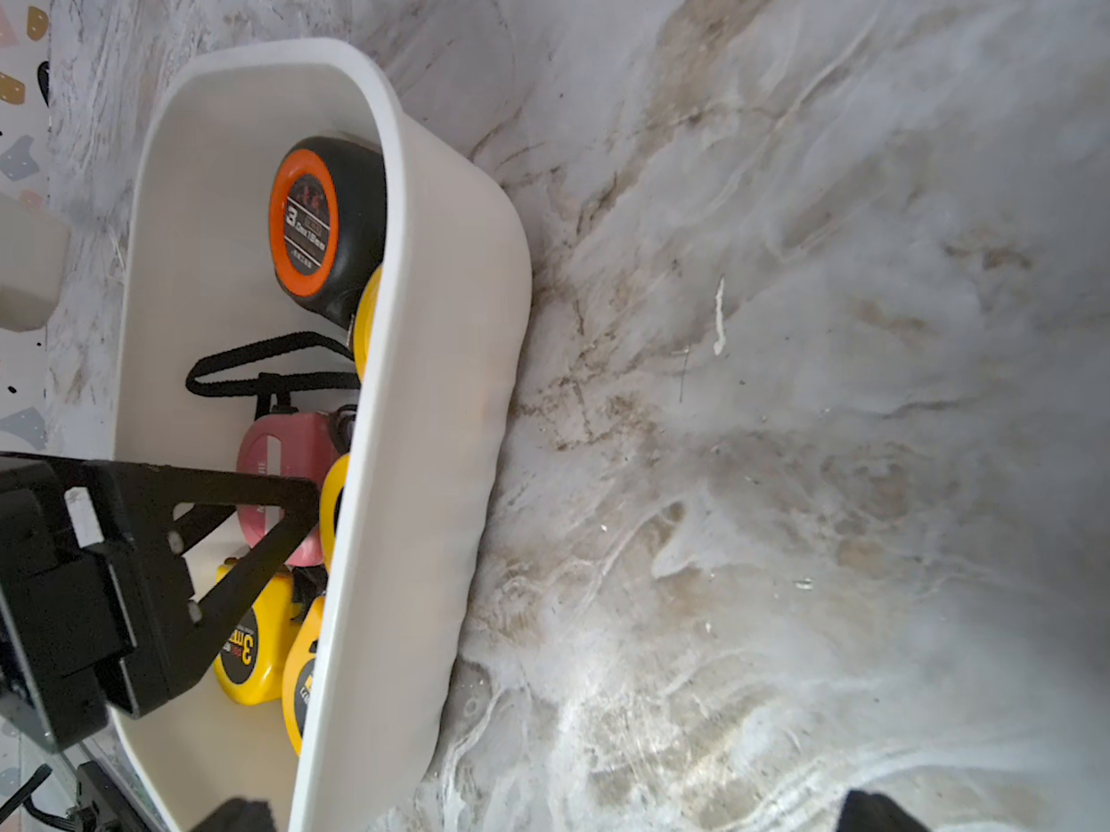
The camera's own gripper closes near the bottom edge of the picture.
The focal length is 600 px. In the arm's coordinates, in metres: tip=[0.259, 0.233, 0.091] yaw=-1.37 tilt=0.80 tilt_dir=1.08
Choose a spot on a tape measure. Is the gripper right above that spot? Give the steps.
Tape measure: pixel (331, 178)
Where the gripper would land: (746, 697)
Error right in the image ≈ -0.116 m
Error up in the image ≈ 0.142 m
Image right, in the arm's axes = (cos(yaw), sin(yaw)) = (cos(-1.37), sin(-1.37)) = (0.199, -0.980)
Image up, in the arm's axes = (-sin(yaw), cos(yaw)) = (0.980, 0.199)
Move = error right · image right + error up · image up = -0.116 · (0.199, -0.980) + 0.142 · (0.980, 0.199) = (0.116, 0.142) m
Target = tip + move = (0.259, 0.233) + (0.116, 0.142) = (0.375, 0.375) m
Length of the move = √(0.116² + 0.142²) = 0.183 m
Lined up (within 0.02 m)? 0.183 ≥ 0.02, so no
